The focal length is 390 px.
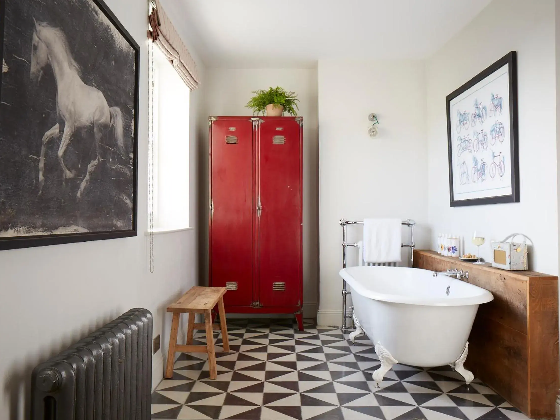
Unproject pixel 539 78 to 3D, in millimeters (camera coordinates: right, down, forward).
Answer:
(1612, -818, 2412)

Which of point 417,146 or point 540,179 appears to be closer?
point 540,179

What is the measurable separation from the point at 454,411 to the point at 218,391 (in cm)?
147

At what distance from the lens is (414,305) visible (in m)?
2.36

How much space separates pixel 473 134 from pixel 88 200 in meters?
2.88

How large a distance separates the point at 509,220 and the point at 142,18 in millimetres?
2762

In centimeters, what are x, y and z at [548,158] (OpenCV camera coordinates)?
(161, -31, 232)

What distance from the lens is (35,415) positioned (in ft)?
3.99

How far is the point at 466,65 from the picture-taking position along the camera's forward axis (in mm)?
3351

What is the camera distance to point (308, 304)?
4.51 m

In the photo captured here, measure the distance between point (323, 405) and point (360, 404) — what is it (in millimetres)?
228

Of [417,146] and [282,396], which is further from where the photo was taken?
[417,146]

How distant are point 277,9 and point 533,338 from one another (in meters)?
2.94

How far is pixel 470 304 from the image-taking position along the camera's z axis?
2.33 metres

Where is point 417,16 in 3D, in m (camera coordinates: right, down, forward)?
(1.15, -1.63, 3.27)

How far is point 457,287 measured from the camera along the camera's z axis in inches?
110

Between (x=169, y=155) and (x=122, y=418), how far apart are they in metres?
2.33

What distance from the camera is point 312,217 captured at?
4.57 m

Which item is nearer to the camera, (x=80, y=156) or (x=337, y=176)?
(x=80, y=156)

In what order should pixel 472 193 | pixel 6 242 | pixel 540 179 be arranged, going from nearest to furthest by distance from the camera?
1. pixel 6 242
2. pixel 540 179
3. pixel 472 193

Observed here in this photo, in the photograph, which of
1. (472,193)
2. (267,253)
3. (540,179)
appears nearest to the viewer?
(540,179)

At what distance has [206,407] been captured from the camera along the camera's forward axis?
7.70 ft

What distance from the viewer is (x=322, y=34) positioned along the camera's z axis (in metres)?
3.63
